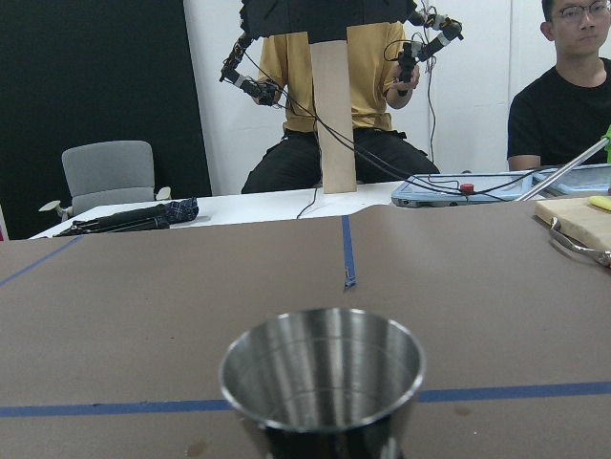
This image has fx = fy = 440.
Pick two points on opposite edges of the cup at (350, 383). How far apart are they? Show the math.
Actual size ≈ 4.6 cm
Opposite edges: (221, 383), (421, 383)
Apparent size = 421 − 221 = 200 px
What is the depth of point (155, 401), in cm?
28.2
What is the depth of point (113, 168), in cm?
229.6
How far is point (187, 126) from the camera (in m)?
2.34
